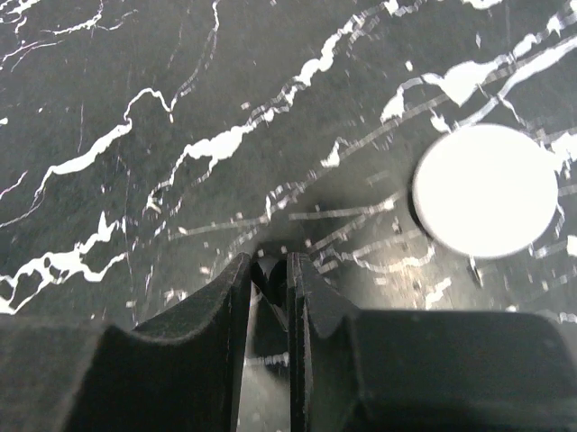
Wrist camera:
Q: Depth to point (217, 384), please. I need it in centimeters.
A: 6.5 centimeters or so.
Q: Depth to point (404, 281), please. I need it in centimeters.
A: Maybe 15.0 centimeters.
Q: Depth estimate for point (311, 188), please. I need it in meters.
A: It's roughly 0.157 meters from the lens.
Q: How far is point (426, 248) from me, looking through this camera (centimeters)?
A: Roughly 14.8 centimeters.
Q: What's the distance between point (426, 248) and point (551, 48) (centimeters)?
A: Estimated: 9.6 centimeters.
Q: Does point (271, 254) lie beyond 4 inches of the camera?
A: yes
